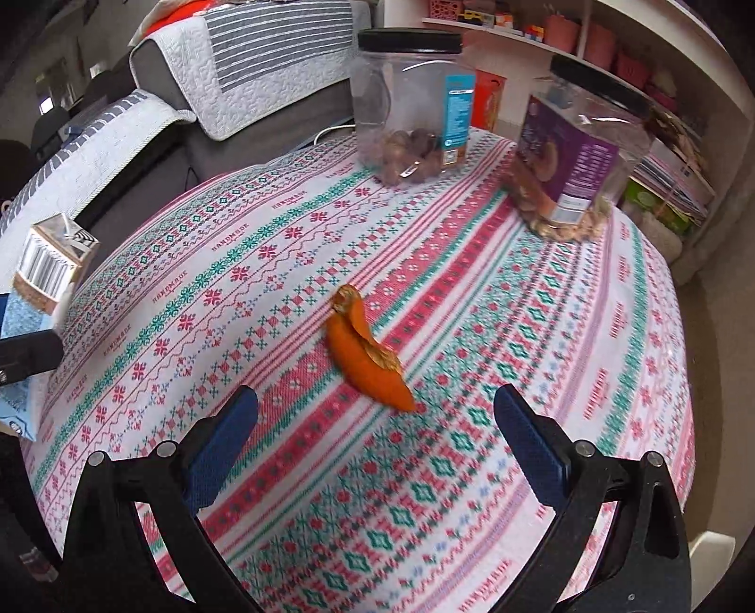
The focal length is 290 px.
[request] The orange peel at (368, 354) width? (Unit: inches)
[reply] My estimate is 1.2 in.
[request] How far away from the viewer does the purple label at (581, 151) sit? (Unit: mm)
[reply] Somewhere near 152 mm.
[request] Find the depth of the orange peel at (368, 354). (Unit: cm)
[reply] It's roughly 16.0 cm from the lens.
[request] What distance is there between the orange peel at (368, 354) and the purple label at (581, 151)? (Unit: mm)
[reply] About 210 mm.
